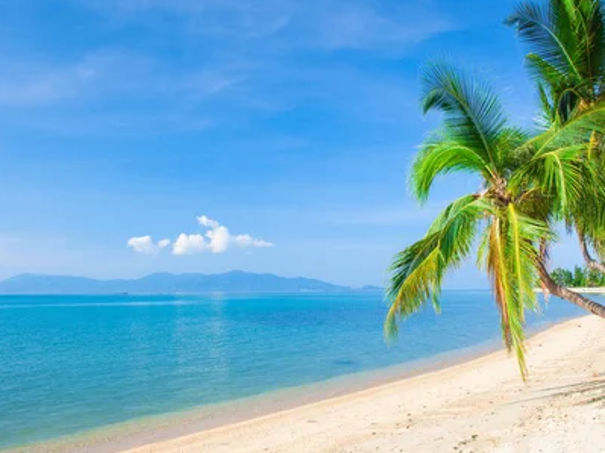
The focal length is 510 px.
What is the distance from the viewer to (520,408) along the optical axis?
29.3ft

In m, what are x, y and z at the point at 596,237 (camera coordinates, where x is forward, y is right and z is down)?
(7.62, 4.54, 0.16)

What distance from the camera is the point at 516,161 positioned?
7359 mm

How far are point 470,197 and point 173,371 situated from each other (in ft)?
57.9

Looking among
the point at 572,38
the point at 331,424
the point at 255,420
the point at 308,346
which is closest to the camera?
the point at 572,38

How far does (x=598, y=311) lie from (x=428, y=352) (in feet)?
61.3

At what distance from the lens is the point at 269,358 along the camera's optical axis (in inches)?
988

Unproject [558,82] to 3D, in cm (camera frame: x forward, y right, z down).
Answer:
(874, 454, -255)

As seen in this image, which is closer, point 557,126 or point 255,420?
point 557,126

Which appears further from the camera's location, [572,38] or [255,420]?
[255,420]

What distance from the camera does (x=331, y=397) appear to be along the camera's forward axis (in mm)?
15334

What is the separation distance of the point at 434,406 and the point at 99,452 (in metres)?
7.24

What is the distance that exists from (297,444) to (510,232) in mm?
5530

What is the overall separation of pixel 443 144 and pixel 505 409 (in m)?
5.04

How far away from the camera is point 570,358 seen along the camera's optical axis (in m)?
15.2

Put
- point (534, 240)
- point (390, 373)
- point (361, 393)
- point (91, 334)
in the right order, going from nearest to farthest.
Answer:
point (534, 240)
point (361, 393)
point (390, 373)
point (91, 334)

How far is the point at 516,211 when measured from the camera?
713cm

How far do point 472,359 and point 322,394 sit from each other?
8.37 m

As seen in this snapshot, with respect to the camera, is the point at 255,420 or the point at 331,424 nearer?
the point at 331,424

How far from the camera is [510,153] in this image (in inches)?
290

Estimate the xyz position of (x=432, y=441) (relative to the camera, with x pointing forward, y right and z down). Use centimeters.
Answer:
(765, 199, 326)

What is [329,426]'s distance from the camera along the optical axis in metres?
10.7

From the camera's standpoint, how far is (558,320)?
4161 cm
